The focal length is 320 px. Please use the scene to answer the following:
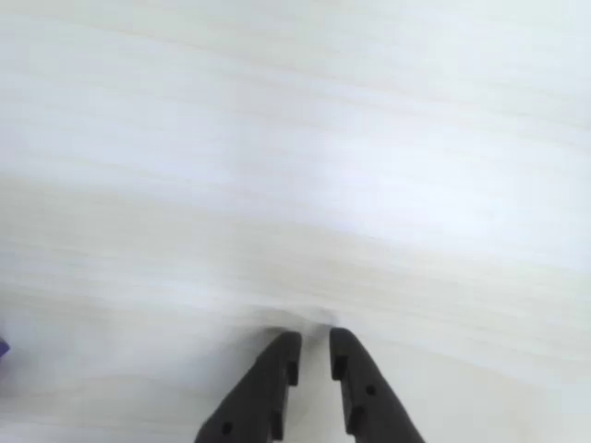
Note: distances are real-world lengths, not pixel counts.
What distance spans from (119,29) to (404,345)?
0.154m

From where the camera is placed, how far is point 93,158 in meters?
0.116

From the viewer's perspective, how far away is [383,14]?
0.117m

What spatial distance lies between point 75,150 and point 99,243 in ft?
0.112

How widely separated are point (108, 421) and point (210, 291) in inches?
2.45

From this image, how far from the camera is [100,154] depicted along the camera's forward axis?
11.6cm

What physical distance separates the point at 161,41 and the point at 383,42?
0.080 meters

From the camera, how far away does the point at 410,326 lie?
119 mm

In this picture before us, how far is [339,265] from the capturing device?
11.9 centimetres

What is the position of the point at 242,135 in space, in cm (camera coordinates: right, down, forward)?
(-1.0, -3.9, 11.7)

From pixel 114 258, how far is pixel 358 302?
9.2cm

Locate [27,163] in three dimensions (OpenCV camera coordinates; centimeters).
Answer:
(-8.7, -2.8, 11.6)

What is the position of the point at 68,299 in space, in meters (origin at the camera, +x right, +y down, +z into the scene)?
(-0.073, 0.021, 0.116)

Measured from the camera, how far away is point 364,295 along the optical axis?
11.9 cm

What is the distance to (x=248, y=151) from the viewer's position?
0.117 meters

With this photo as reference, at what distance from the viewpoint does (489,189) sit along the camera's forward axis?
0.394 feet

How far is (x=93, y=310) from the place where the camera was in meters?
0.116

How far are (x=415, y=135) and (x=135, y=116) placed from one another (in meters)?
0.102
